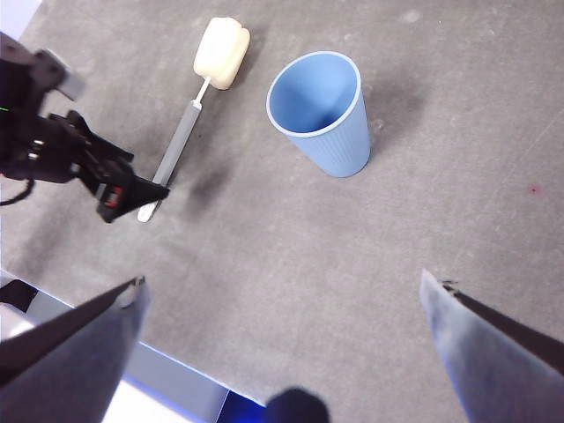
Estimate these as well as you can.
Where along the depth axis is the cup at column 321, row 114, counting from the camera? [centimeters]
About 40.8 centimeters.

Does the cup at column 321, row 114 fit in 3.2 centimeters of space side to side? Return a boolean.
False

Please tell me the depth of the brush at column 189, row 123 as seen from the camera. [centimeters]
About 50.4 centimeters.

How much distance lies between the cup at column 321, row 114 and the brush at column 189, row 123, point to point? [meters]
About 0.186 meters.

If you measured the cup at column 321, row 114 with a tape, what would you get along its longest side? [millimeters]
About 114 millimeters.

